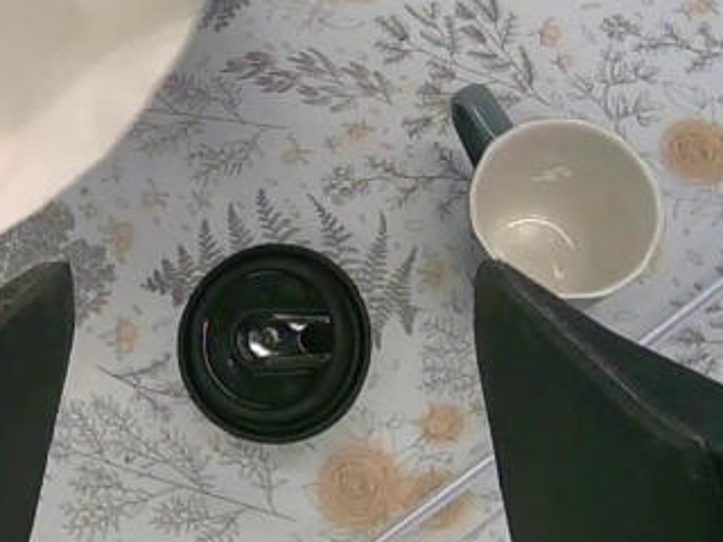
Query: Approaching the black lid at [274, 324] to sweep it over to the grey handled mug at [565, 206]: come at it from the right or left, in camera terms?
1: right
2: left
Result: 2: left
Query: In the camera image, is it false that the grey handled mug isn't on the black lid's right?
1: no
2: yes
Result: 2: yes
